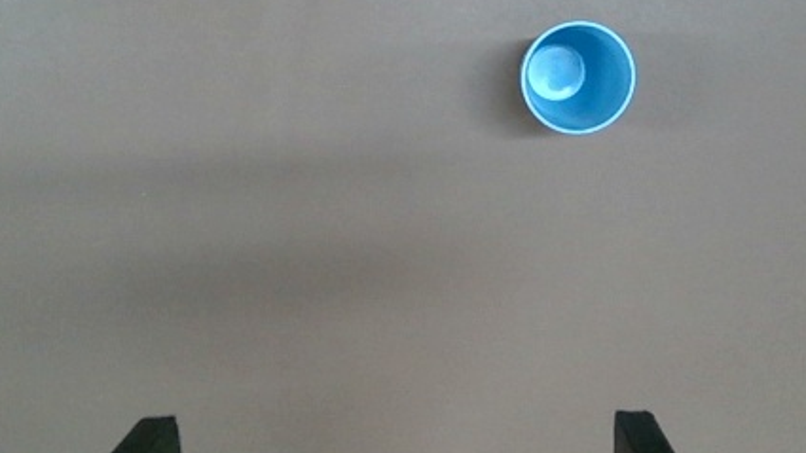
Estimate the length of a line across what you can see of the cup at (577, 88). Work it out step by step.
Actual span ≈ 8.8 cm
Endpoints: (577, 21), (577, 133)
Span in pixels = 133 - 21 = 112 px
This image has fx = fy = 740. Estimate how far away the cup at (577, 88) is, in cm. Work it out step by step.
Depth = focal length * actual span / span in pixels = 740 * 8.8 / 112 = 58.1 cm
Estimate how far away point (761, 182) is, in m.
0.630
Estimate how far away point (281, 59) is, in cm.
61.7
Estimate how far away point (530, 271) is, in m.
0.646
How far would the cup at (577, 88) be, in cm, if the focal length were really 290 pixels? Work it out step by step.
Depth = focal length * actual span / span in pixels = 290 * 8.8 / 112 = 22.8 cm
